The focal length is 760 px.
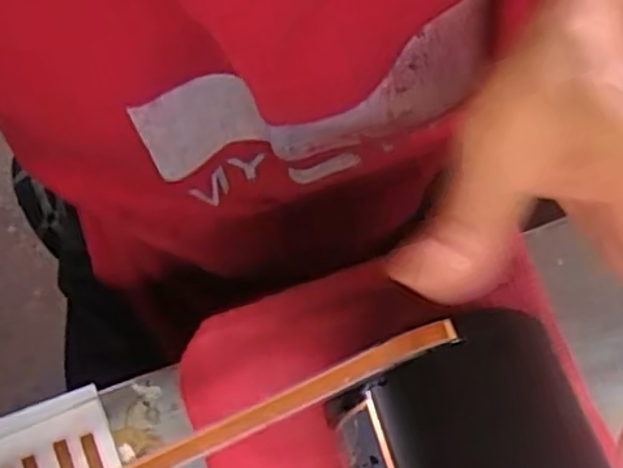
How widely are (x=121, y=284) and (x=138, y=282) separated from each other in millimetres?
13

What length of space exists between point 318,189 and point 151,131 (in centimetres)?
13.0

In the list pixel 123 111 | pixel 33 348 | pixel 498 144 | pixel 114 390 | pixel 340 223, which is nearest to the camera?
pixel 498 144

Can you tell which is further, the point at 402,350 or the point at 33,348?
the point at 33,348

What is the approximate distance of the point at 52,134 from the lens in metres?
0.319

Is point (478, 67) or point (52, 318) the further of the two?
point (52, 318)

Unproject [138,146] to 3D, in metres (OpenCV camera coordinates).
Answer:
(-0.075, -0.038, 0.329)

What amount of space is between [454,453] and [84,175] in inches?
8.83

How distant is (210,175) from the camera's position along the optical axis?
375mm

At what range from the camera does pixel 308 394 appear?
0.780 feet

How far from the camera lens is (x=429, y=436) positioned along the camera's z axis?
22.8 cm

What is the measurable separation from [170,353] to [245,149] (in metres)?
0.162

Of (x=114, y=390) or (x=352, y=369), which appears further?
(x=114, y=390)

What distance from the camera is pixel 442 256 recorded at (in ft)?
0.679

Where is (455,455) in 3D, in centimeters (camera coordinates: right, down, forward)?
(4.2, 6.5, 22.3)

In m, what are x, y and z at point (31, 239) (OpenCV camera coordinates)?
(-0.398, 0.007, 1.067)

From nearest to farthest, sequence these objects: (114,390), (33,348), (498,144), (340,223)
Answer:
(498,144), (114,390), (340,223), (33,348)

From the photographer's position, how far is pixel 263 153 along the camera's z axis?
1.239 ft

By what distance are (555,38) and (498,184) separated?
5.2 centimetres

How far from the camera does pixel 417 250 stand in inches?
8.12

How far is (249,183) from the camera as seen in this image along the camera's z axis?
405 millimetres

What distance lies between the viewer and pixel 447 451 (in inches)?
8.80

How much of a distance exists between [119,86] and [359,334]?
0.135 metres
